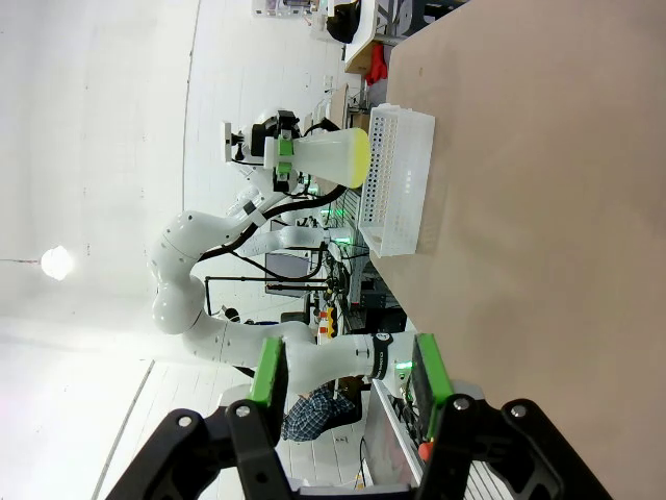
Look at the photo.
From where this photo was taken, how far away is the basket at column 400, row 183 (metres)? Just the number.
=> 0.70
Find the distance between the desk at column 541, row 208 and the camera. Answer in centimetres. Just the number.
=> 36
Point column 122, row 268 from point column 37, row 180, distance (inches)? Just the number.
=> 63
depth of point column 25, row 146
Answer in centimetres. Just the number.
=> 333
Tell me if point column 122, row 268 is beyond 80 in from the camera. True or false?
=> True.
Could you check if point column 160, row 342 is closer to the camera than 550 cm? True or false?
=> True.
